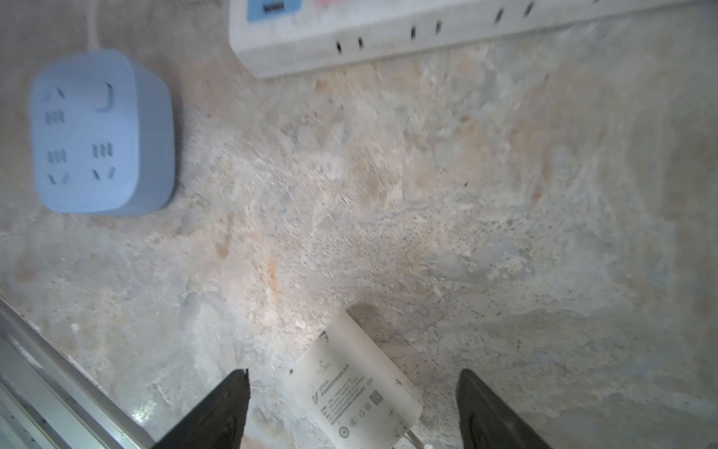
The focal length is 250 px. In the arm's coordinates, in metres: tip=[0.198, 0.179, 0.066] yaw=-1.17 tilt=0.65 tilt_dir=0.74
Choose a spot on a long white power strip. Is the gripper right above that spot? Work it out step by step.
Long white power strip: pixel (388, 42)
Where the gripper would land: (365, 355)
Offset right in the image ≈ 0.013 m
Offset up in the image ≈ 0.166 m
Image right, in the arm's axes = (cos(yaw), sin(yaw)) = (cos(-1.17), sin(-1.17)) = (0.390, -0.921)
Image up, in the arm's axes = (-sin(yaw), cos(yaw)) = (0.921, 0.390)
Move = offset right × image right + offset up × image up = 0.013 × (0.390, -0.921) + 0.166 × (0.921, 0.390) = (0.158, 0.053) m
New position = tip + move = (0.198, 0.179) + (0.158, 0.053) = (0.356, 0.232) m
Length of the move = √(0.158² + 0.053²) = 0.167 m
Lined up (within 0.02 m)? 0.167 ≥ 0.02, so no
